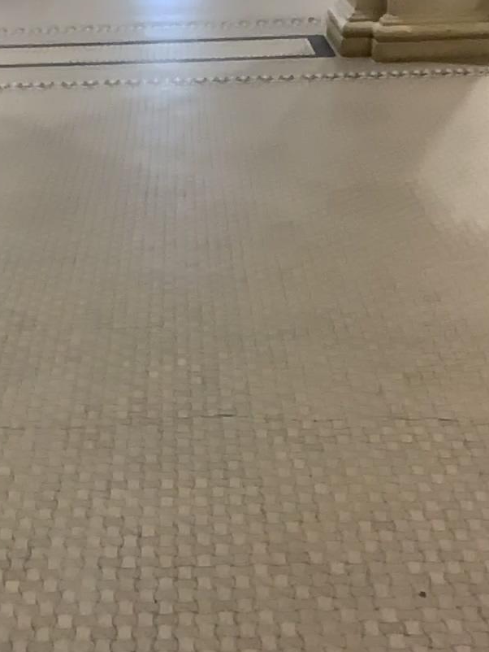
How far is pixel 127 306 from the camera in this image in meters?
4.03

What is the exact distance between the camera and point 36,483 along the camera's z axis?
3.04 meters

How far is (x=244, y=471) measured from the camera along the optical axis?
10.2 feet

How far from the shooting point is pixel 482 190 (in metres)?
4.95

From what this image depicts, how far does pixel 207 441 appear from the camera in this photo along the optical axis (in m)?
3.24

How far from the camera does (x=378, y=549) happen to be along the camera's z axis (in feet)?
9.15

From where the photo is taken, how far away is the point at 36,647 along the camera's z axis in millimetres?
2480
